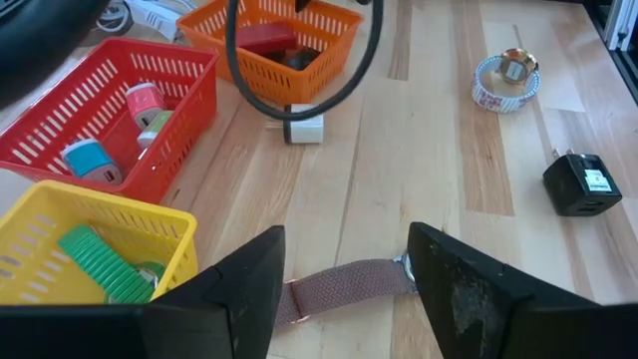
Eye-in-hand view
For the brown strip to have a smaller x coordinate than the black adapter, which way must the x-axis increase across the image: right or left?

right

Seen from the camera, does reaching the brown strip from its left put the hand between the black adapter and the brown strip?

no

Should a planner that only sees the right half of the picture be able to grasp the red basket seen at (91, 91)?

no

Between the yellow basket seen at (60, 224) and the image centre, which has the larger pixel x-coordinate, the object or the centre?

the centre

